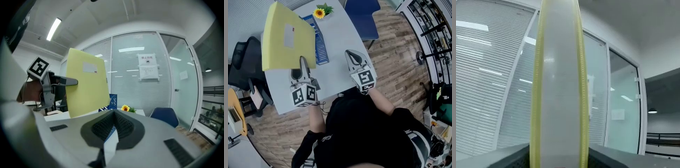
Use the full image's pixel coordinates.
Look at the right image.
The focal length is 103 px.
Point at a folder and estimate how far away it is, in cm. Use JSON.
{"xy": [556, 124], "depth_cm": 6.6}
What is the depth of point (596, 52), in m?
1.29
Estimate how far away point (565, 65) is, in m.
0.07
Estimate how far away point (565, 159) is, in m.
0.06
